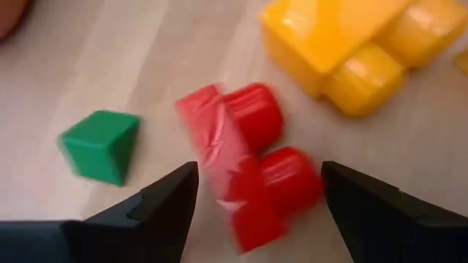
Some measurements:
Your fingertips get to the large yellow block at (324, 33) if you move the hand 0.023 m right, 0.060 m up and 0.002 m back.
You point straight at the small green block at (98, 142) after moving 0.076 m left and 0.013 m up.
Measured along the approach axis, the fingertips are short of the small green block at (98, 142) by 0.008 m.
